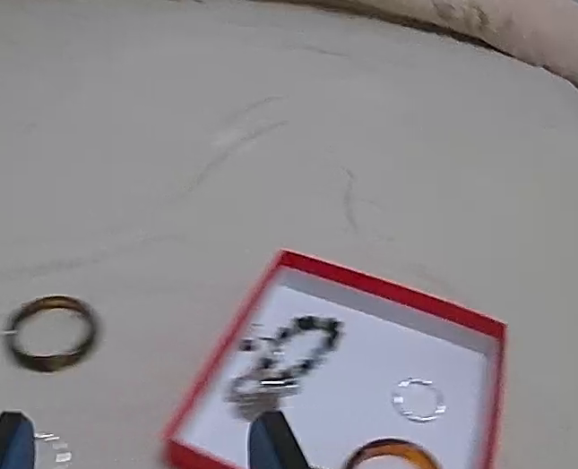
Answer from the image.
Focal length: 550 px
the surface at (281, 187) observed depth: 601 millimetres
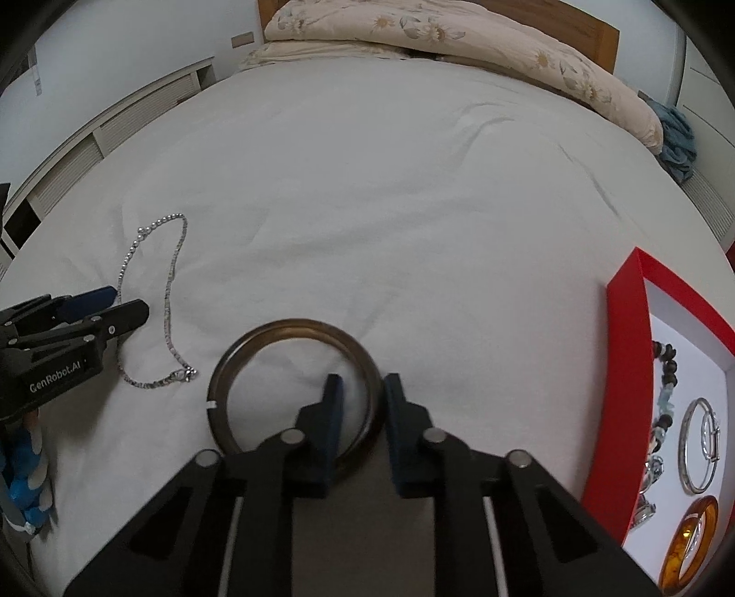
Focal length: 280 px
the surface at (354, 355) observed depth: 113 millimetres
